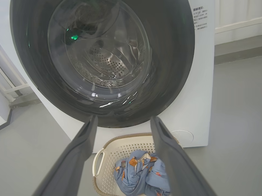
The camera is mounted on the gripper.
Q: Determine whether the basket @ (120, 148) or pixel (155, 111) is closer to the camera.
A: pixel (155, 111)
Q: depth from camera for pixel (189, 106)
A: around 45.1 centimetres
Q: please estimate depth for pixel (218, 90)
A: around 86.3 centimetres
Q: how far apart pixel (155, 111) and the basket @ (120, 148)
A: around 26.4 centimetres
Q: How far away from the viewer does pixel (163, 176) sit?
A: around 41.6 centimetres
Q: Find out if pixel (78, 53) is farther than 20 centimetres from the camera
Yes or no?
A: yes
